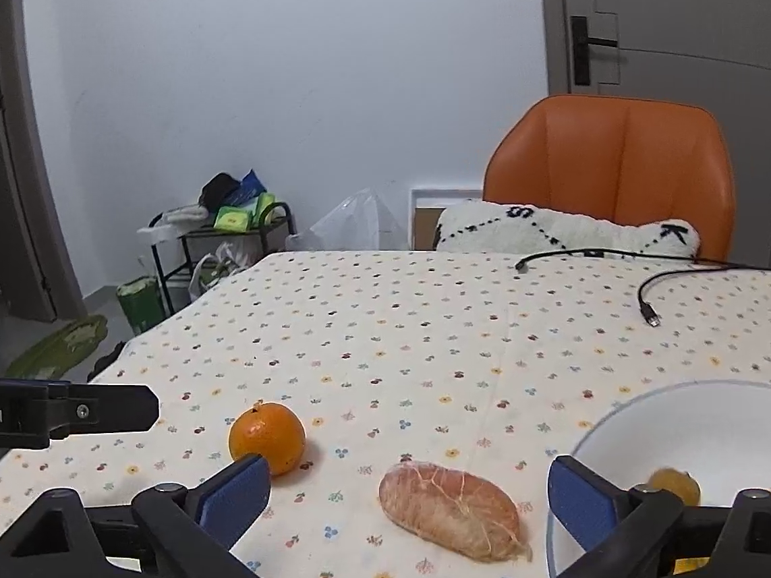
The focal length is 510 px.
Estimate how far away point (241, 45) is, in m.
1.670
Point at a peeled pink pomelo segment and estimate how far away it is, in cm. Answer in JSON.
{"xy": [452, 507], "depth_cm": 22.0}
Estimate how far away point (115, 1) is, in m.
1.663
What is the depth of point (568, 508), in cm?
11.4
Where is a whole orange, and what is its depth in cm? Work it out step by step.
Pixel: (268, 431)
Edge pixels: (234, 422), (303, 451)
Size in the image = √((303 - 234)² + (451 - 422)²) = 75 px
Real size ≈ 4.1 cm
Depth = focal length · real size / size in the image = 510 · 4.1 / 75 = 27.9 cm
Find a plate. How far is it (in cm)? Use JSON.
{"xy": [732, 434], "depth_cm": 22.5}
